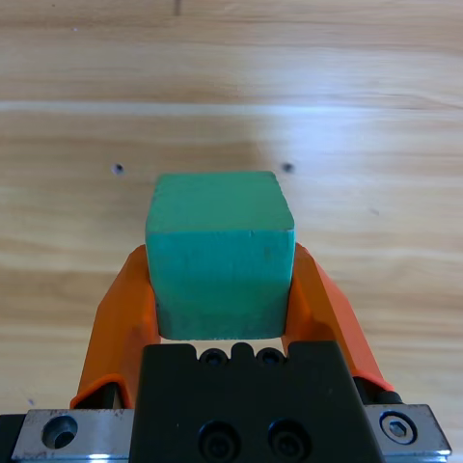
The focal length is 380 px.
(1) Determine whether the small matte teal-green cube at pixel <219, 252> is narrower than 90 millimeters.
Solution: yes
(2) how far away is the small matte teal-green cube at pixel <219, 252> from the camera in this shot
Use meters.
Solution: 0.105 meters or so.
